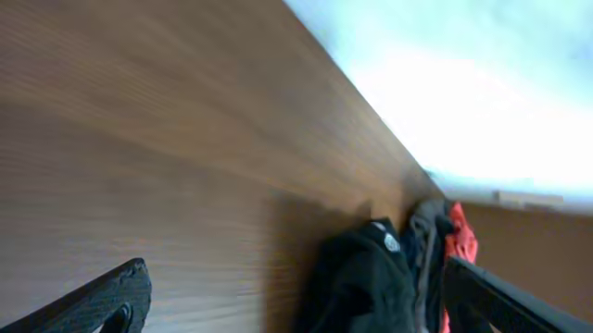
My fingers vs the T-shirt at (360, 283): how far apart, left to right?
2.4 inches to the right
What's the forward offset of the T-shirt at (360, 283) from the fingertips along the tool axis?
5.3 inches
Gripper frame: the T-shirt at (360, 283)'s up/down offset from the tool axis?
5.9 inches down
